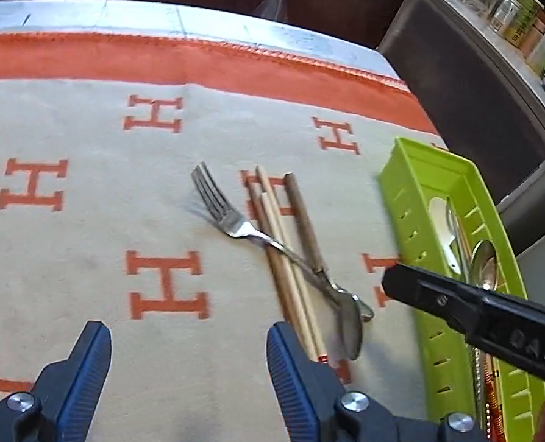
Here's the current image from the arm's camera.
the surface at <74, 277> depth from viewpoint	7.6 inches
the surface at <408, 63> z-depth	34.6 inches
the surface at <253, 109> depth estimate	13.3 inches
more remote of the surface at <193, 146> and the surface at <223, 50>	The surface at <223, 50>
